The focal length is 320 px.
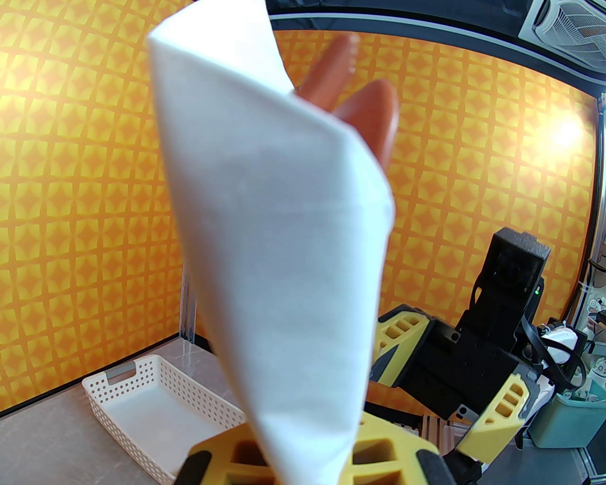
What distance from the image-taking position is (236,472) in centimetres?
5.6

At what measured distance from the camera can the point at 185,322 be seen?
898 mm

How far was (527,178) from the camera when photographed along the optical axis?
21.65 inches

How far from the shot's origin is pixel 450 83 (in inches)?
23.05

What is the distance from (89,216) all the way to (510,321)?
2.273ft

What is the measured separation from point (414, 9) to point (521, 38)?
884mm

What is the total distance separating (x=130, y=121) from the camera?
0.557m

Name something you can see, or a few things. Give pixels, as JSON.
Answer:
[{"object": "utensils", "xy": [373, 118]}]

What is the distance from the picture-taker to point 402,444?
6.6 cm

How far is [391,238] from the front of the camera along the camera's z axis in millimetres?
685

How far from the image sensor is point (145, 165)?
639mm

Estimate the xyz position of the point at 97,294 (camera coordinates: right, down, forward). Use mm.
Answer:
(-463, 93, 588)

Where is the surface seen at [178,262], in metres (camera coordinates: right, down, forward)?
(-0.352, 0.028, 0.837)

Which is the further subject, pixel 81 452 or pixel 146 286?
pixel 146 286

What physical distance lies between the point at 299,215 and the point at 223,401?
0.581 metres

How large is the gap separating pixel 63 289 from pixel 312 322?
66.9 cm

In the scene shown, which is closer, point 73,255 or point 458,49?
point 73,255

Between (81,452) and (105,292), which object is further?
(105,292)
